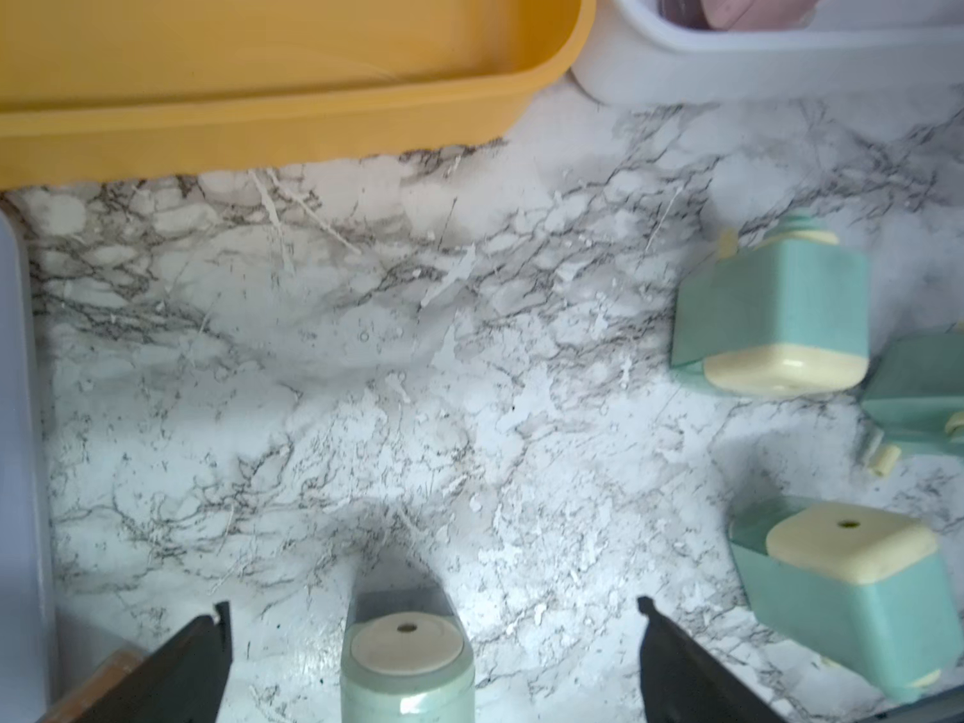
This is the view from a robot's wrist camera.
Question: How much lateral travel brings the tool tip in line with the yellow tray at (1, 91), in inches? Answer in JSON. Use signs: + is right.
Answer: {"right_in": -8.8}

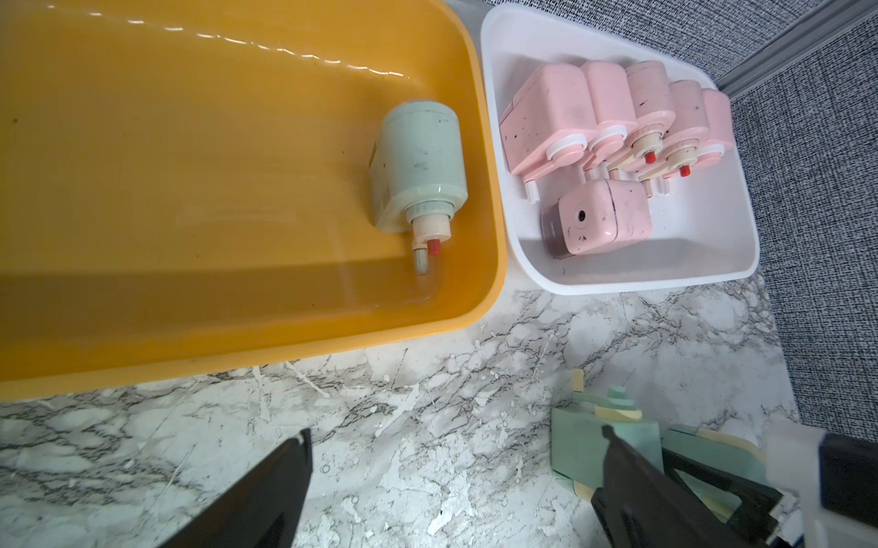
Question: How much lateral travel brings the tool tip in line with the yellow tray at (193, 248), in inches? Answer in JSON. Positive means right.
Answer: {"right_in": -6.8}

